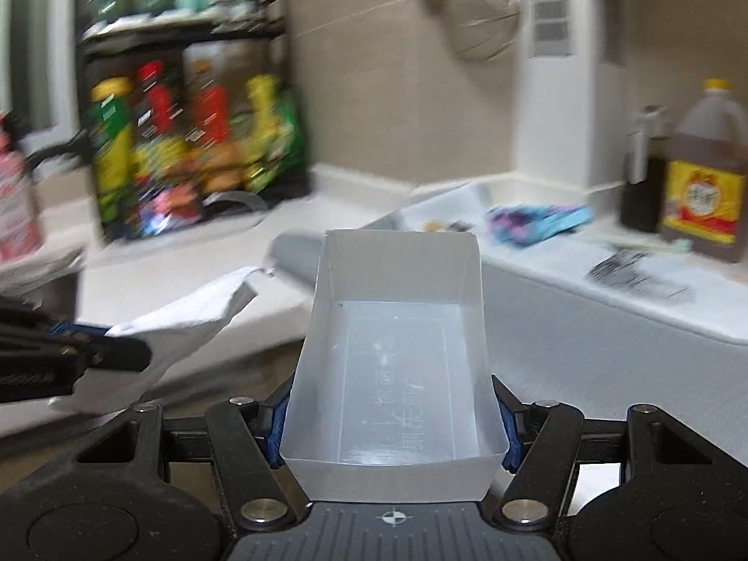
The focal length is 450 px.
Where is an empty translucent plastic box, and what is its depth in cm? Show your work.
Location: (394, 356)
Edges: (298, 364), (489, 369)
Apparent size = sqrt((489 - 298)^2 + (369 - 364)^2) = 191 px
Real size: about 6.0 cm
Depth = focal length * real size / apparent size = 450 * 6.0 / 191 = 14.1 cm
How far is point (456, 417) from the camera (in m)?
0.133
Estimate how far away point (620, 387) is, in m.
0.262
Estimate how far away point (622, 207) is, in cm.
64.5
